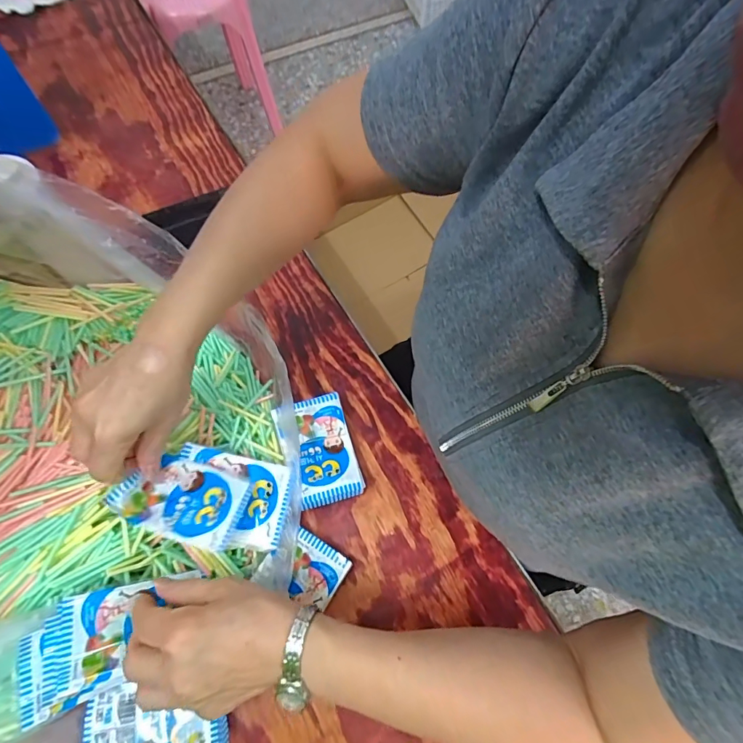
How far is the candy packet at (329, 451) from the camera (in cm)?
43.4
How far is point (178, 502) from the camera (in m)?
0.36
